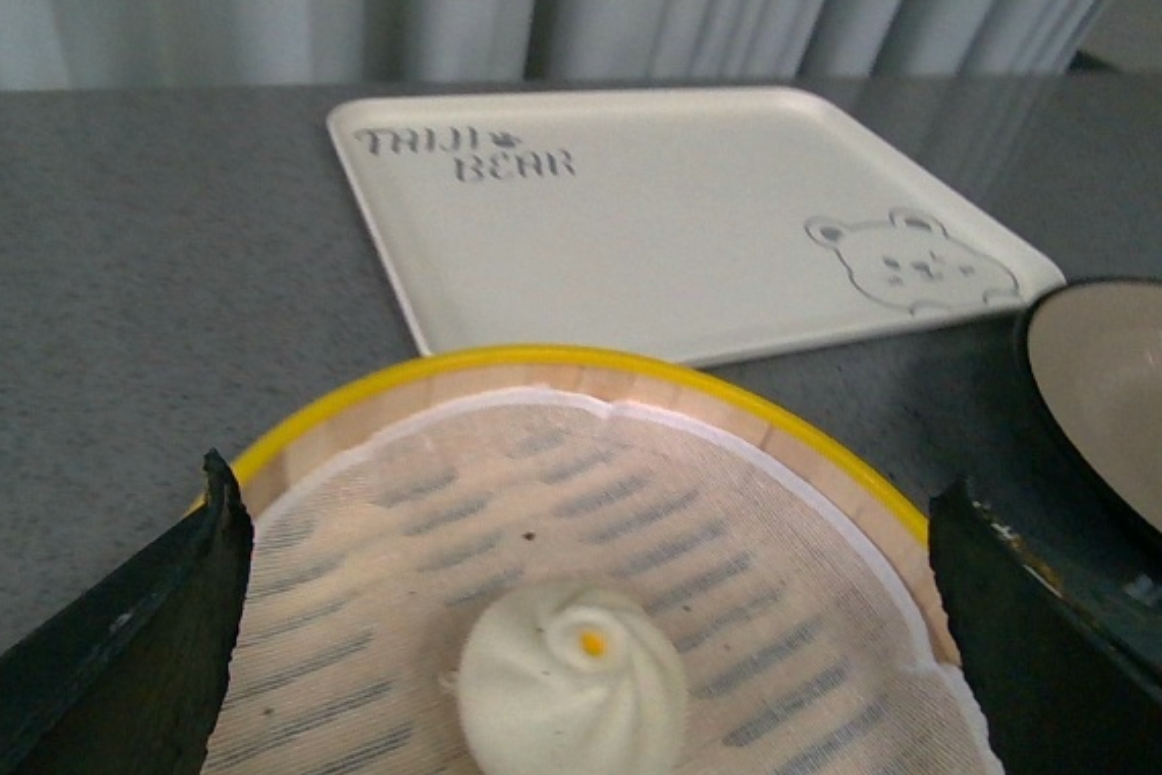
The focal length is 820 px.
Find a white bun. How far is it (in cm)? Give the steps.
Location: (571, 690)
Opposite edges: (459, 701), (685, 701)
Size in pixels = 685 - 459 = 226 px
Actual size ≈ 5.5 cm
Depth = focal length * actual size / size in pixels = 820 * 5.5 / 226 = 20.0 cm
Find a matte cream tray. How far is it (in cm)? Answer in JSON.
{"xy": [747, 217], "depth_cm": 49.5}
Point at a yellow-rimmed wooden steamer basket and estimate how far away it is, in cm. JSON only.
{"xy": [453, 480], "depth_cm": 26.6}
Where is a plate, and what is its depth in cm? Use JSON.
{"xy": [1091, 337], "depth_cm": 37.3}
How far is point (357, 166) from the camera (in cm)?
48.0
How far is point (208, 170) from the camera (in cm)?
46.5
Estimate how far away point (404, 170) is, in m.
0.485
